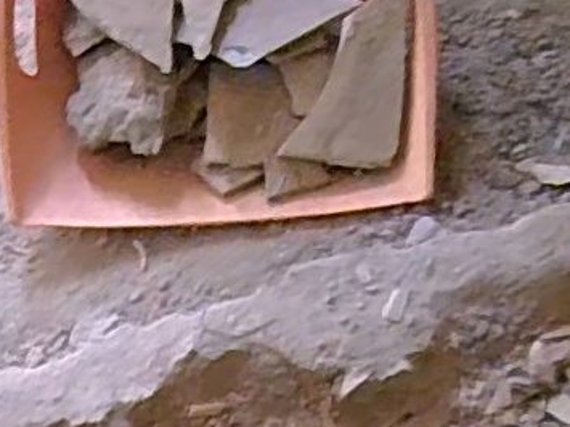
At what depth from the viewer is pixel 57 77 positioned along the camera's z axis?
82.0 cm

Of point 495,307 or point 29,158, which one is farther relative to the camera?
point 29,158

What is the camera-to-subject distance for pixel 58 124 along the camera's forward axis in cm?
80.0

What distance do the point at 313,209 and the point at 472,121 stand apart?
7.25 inches

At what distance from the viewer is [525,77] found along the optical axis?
2.830 feet

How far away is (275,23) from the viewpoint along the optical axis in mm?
813

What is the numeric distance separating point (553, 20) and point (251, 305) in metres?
0.482

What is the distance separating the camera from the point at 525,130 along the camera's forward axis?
0.818 meters

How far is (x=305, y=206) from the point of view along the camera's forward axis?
2.509 ft

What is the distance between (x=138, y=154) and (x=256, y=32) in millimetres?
154

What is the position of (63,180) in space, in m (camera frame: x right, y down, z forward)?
(-0.190, -0.028, 0.767)

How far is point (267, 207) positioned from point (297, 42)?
0.160 metres

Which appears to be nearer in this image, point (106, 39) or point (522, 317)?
point (522, 317)

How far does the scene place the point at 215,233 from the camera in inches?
29.71

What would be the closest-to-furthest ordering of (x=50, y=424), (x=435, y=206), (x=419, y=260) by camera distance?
(x=50, y=424) < (x=419, y=260) < (x=435, y=206)

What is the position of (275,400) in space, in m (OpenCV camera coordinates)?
(-0.007, 0.130, 0.624)

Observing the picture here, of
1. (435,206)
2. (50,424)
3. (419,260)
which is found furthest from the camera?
(435,206)

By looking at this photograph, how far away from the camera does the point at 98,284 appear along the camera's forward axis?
2.396 feet

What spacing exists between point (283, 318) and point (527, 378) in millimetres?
179

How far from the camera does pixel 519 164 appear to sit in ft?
2.595

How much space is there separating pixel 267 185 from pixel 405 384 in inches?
8.88

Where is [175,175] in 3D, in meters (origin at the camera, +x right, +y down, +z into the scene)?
(-0.095, -0.033, 0.782)
